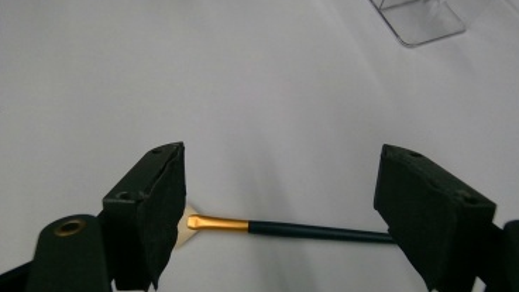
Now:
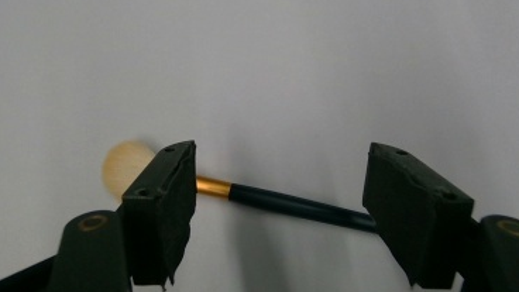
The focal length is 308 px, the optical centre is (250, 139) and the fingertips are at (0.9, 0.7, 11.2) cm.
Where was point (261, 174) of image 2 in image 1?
[278, 210]
